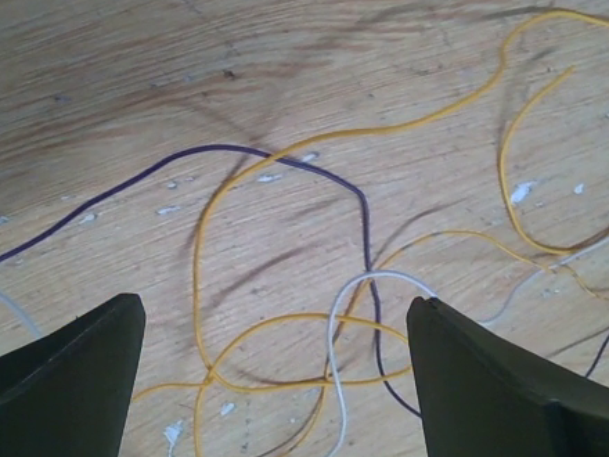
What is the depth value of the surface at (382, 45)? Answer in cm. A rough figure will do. Around 20 cm.
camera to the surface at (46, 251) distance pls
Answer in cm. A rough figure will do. Around 18 cm.
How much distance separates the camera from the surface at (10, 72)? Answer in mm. Around 155 mm.
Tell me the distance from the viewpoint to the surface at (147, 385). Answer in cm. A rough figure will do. Around 21 cm.
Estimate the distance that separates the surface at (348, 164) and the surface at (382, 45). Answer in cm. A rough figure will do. Around 4 cm.
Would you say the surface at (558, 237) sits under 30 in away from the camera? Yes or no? Yes.
